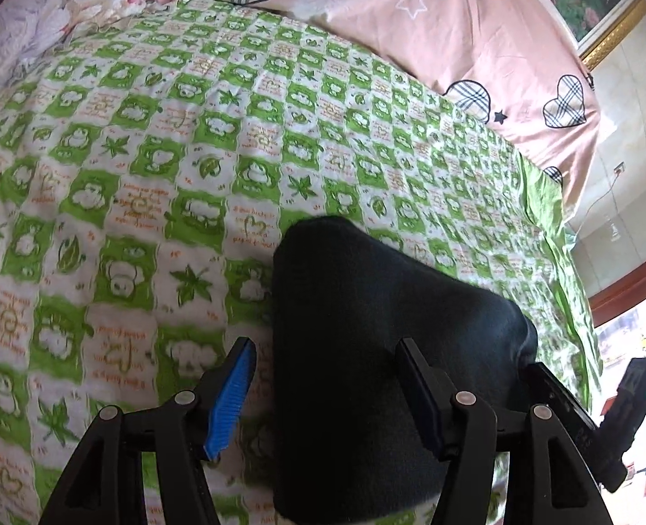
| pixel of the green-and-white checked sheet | <148, 156> |
